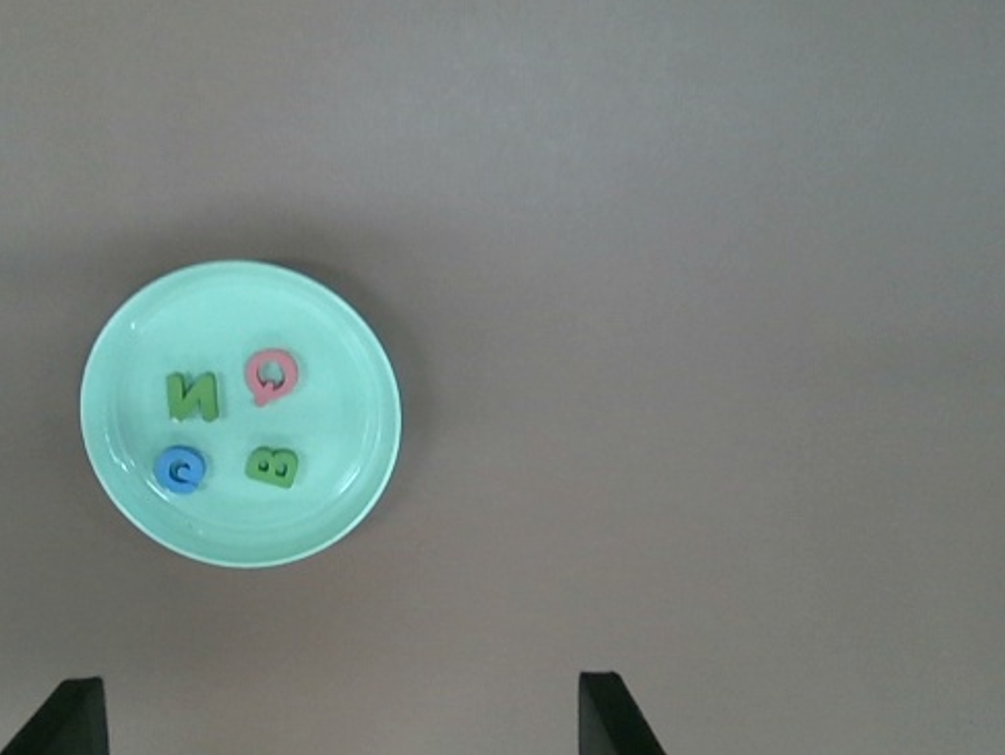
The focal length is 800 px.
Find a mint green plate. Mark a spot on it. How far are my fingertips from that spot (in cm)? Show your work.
Where the fingertips would meet: pixel (342, 687), depth ~ 16.4 cm
Mint green plate: pixel (209, 315), depth ~ 49.9 cm
Forward = object depth - fingertip depth = 49.9 - 16.4 = 33.5 cm
Right of the fingertips ~ -10.5 cm
Down from the fingertips ~ -11.0 cm
Straight-line distance = sqrt(forward**2 + right**2 + down**2) = sqrt(33.5**2 + (-10.5)**2 + (-11.0)**2) = 36.8 cm
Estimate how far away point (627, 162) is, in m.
0.483
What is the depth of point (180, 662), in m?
0.568
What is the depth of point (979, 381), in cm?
52.3
